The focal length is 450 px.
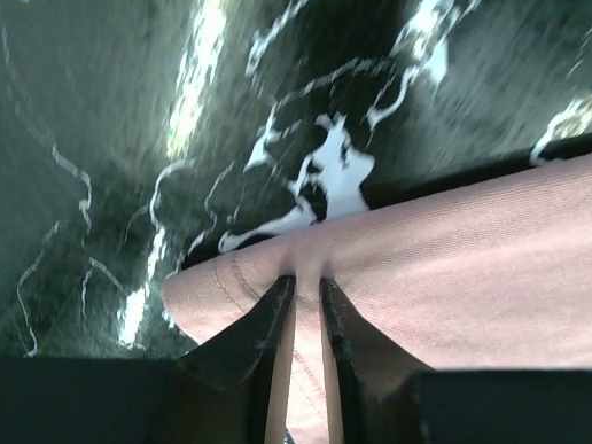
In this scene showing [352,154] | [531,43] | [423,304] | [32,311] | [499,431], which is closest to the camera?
[499,431]

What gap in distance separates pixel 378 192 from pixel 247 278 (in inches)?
1.92

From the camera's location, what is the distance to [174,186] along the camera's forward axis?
0.436ft

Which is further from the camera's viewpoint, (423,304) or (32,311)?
(32,311)

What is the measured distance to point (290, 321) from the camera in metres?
0.14

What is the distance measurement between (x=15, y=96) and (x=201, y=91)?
5.1cm

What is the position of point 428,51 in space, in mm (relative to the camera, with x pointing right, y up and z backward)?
(31, 40, -105)

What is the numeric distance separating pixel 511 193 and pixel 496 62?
0.111ft

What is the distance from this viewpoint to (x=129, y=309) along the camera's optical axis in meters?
0.17

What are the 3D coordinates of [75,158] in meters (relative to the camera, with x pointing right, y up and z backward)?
(-0.063, 0.018, -0.130)

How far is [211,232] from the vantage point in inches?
5.59

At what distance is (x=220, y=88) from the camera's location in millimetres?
114

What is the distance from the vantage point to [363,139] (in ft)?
0.39

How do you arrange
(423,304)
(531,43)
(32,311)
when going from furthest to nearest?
1. (32,311)
2. (423,304)
3. (531,43)

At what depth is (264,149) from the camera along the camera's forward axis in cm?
12.4

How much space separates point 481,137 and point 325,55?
4.6cm

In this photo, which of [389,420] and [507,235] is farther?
[507,235]

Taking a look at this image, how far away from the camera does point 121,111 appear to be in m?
0.12

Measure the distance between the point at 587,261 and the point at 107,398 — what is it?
0.441 feet

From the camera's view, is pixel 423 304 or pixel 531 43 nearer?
pixel 531 43

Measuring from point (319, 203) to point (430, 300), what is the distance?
48 millimetres

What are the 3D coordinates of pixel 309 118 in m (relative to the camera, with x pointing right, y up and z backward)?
(0.004, 0.027, -0.117)

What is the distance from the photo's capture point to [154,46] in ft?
0.36
